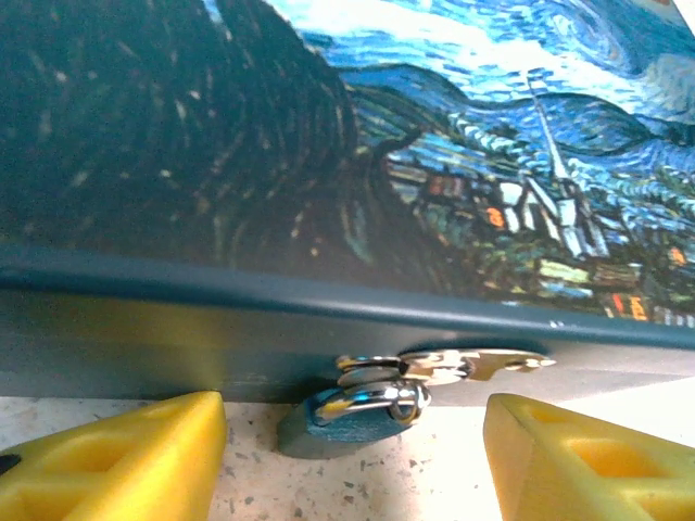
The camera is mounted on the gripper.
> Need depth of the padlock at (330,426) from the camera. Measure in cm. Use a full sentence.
The padlock at (330,426) is at a depth of 8.0 cm.
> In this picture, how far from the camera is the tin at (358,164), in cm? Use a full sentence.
Looking through the camera, the tin at (358,164) is about 5.3 cm away.
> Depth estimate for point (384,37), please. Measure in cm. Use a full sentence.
The camera is separated from point (384,37) by 6.4 cm.
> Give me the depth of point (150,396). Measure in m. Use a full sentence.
From the viewpoint of this photo, point (150,396) is 0.092 m away.
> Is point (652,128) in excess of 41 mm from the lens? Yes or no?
yes
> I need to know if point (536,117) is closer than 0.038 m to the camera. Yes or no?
no
